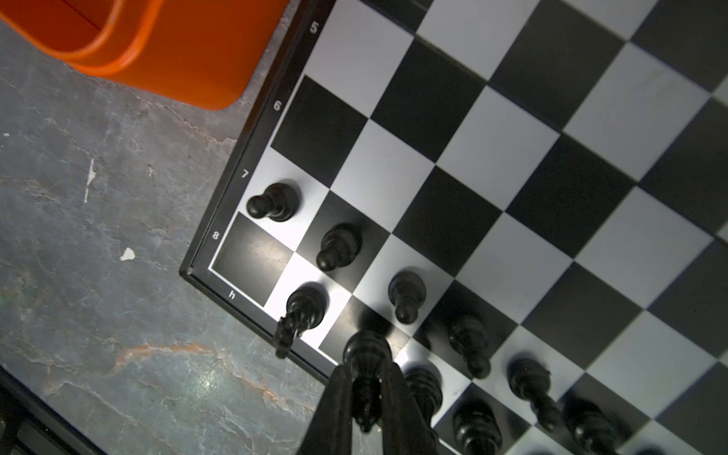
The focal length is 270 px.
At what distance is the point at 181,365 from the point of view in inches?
6.59

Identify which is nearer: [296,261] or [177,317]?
[296,261]

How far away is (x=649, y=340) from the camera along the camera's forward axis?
0.347ft

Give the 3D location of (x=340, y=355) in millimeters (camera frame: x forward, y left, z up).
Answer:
(128, 11, -55)

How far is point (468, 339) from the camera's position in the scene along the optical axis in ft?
0.349

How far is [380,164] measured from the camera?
11.1cm

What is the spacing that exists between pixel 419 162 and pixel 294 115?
0.055m

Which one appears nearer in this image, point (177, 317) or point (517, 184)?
point (517, 184)

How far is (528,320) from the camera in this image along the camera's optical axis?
112 mm

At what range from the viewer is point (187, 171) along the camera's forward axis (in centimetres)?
14.4

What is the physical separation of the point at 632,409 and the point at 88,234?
284mm

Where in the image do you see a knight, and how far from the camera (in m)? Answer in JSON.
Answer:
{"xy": [304, 310], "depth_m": 0.113}

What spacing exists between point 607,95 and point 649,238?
0.051 meters

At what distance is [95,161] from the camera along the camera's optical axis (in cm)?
15.2

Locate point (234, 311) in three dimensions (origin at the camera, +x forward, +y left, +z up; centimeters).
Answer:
(13.4, 6.3, -3.8)

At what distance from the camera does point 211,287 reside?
134mm

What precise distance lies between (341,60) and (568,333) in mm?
136
